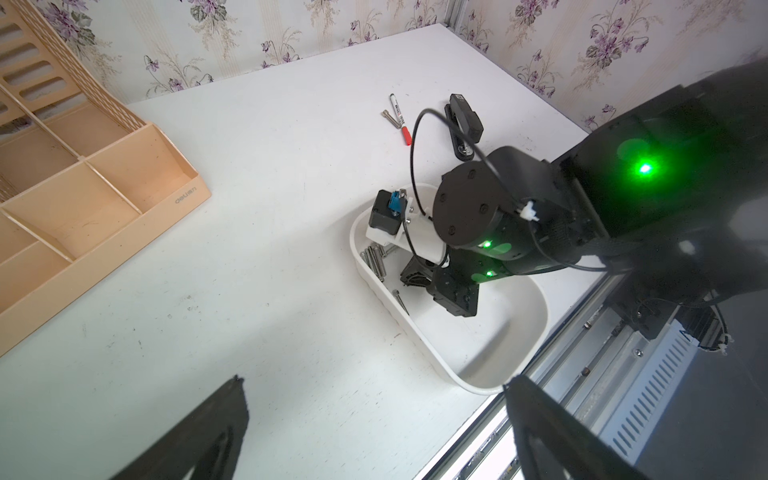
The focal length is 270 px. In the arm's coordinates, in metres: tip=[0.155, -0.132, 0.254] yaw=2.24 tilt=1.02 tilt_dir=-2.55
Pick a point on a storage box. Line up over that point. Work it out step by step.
Storage box: at (100, 182)
Spot straight below the gripper: (353, 404)
Error right in the picture ≈ -0.320 m
Error up in the picture ≈ 0.217 m
Picture right, in the arm's axes = (cos(yaw), sin(yaw)) = (cos(2.24), sin(2.24)) = (-0.620, 0.784)
Picture up, in the arm's axes = (-sin(yaw), cos(yaw)) = (-0.784, -0.620)
Move = error right · picture right + error up · picture up = -0.320 · (-0.620, 0.784) + 0.217 · (-0.784, -0.620) = (0.028, -0.385) m
New position = tip + move = (0.155, -0.132) + (0.028, -0.385) = (0.183, -0.517) m
Length of the move = √(0.028² + (-0.385)²) = 0.386 m
Lined up before moving (within 0.02 m)? 0.386 ≥ 0.02, so no
